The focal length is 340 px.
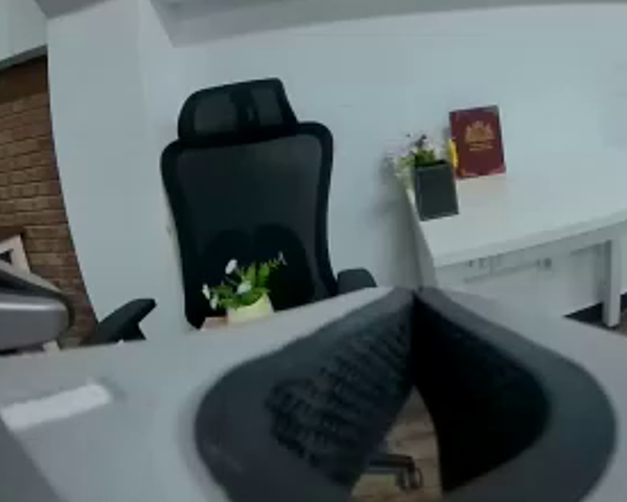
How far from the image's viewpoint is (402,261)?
121.9cm

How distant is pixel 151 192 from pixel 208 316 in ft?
1.289

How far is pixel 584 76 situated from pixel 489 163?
53.8 cm

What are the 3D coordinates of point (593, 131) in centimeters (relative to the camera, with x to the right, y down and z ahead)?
(101.6, -37.1, 93.7)

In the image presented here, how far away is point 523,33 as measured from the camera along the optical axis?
2.796 ft

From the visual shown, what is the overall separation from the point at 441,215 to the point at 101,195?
1023 mm

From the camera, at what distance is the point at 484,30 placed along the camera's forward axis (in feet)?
2.873

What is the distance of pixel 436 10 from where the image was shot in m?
0.878

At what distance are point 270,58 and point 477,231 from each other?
86.1cm

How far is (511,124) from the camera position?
981 mm

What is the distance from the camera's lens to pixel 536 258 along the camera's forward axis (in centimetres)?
55.4

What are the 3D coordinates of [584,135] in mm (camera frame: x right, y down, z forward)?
(975, -355, 950)

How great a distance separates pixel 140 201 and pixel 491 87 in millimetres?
1190

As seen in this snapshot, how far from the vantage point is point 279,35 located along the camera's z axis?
99.5 centimetres

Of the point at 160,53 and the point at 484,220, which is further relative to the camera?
the point at 160,53

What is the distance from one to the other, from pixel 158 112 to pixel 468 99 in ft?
3.309

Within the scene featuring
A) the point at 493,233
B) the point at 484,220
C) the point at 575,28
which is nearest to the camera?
the point at 493,233

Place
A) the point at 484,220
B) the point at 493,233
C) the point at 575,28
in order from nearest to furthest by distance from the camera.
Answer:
the point at 493,233 < the point at 484,220 < the point at 575,28

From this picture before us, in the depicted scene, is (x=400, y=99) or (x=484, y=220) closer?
(x=484, y=220)

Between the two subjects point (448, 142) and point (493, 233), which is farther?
point (448, 142)

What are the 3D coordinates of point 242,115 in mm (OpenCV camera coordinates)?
(-215, -369, 955)

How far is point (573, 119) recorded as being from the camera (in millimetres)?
936

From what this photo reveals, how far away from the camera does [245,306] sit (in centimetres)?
92.0
